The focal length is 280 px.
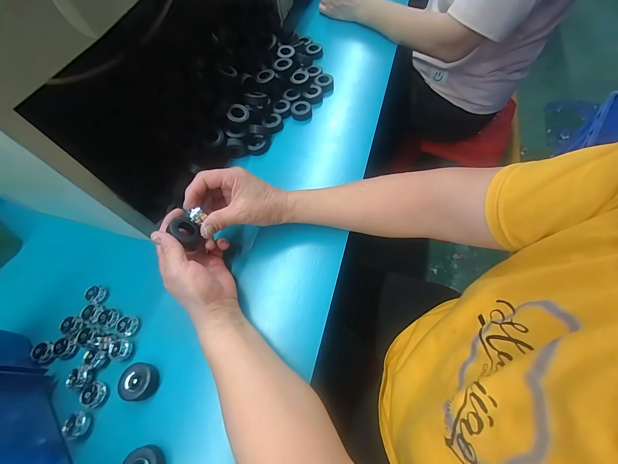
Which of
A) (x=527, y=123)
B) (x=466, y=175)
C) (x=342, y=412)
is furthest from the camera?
(x=527, y=123)

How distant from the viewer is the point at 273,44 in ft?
1.76

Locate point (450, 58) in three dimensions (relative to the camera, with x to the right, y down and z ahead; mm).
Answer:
(285, -347, 554)

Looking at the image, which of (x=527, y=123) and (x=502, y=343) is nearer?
(x=502, y=343)

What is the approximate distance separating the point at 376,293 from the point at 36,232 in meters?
0.61

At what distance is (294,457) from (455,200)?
30.0 centimetres

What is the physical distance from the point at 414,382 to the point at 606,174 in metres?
0.26

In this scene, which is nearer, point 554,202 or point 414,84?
point 554,202

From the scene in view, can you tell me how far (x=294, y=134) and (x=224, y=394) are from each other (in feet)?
1.34

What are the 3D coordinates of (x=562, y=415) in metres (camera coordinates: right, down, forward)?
(0.146, 0.105, 0.159)

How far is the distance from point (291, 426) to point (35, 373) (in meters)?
0.30

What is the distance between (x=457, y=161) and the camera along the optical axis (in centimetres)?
93.9

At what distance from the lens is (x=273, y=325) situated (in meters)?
0.33

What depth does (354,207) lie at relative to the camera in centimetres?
34.2

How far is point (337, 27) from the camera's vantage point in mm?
676

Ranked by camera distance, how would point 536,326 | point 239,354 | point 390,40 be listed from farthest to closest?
point 390,40, point 239,354, point 536,326

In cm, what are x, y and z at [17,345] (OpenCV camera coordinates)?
(-35.5, 13.8, 33.7)

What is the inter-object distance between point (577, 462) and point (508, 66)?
75.6 cm

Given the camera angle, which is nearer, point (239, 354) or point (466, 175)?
point (239, 354)

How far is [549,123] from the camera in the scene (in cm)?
159.2

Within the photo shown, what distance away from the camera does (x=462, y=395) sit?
0.717 feet

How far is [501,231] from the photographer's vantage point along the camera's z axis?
27.0 centimetres

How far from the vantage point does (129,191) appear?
1.301ft
